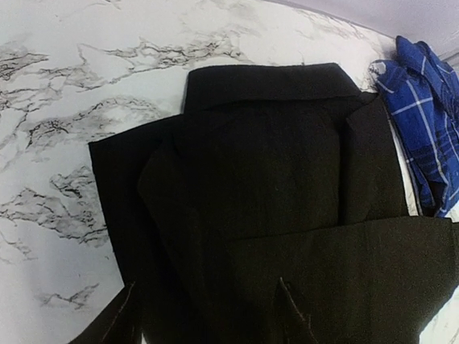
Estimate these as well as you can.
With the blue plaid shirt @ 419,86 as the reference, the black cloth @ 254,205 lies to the left in the picture.
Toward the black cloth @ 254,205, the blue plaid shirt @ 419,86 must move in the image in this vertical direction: down.
